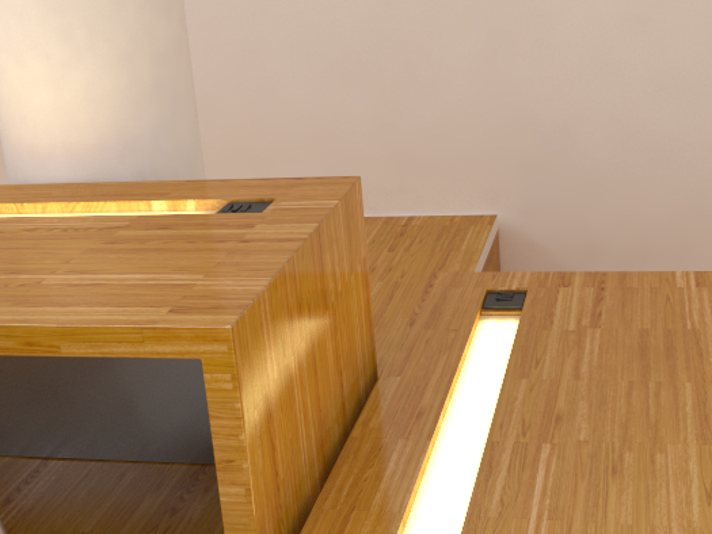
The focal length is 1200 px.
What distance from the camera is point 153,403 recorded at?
2506mm

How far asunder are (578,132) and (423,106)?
1.69ft

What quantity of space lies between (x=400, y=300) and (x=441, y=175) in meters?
0.84

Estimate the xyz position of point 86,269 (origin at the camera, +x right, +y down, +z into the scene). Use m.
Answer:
(-0.42, 0.00, 1.86)

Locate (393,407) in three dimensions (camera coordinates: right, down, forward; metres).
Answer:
(0.07, 0.25, 2.18)

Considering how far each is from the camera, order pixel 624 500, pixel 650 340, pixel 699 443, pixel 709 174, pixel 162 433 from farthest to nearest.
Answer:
pixel 709 174
pixel 162 433
pixel 650 340
pixel 699 443
pixel 624 500

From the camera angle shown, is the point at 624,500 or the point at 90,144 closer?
the point at 624,500

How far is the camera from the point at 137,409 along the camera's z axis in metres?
2.52

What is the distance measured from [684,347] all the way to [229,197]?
91 centimetres

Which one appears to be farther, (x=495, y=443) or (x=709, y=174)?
(x=709, y=174)

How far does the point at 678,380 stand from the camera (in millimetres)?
2192

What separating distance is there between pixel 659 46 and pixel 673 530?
2.37 m

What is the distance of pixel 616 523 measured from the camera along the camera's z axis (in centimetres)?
175

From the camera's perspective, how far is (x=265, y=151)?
4202 mm

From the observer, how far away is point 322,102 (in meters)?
4.10

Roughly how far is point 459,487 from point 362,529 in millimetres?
211

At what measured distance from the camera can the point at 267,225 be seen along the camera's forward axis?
2005 mm

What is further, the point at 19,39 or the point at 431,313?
the point at 431,313

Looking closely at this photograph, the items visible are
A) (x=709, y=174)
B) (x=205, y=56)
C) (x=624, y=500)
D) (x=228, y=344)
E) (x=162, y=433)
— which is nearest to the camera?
(x=228, y=344)

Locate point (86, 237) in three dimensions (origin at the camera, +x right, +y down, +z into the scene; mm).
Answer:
(-457, -49, 2027)

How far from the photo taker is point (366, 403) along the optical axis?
2.21 m

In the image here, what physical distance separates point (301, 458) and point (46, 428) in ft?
3.00

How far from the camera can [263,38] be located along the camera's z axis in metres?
4.07
